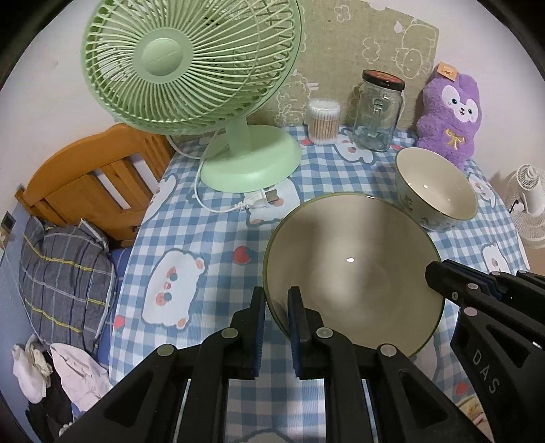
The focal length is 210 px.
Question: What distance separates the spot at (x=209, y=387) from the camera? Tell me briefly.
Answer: 5.0 cm.

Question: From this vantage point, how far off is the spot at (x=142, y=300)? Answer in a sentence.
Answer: It's 21.3 cm away.

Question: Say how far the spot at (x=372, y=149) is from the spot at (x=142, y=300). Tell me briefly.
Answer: Approximately 42.7 cm.

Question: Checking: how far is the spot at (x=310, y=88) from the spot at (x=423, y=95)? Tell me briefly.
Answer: Approximately 23.5 cm.

